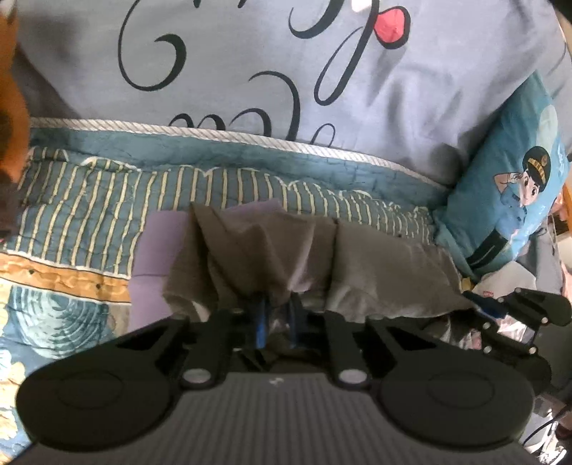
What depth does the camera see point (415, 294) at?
20.0cm
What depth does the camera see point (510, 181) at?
27.8cm
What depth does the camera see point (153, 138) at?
23.6cm
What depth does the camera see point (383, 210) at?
32.3cm
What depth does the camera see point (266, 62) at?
19.9cm
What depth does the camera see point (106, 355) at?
6.0cm
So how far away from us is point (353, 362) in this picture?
6.4cm
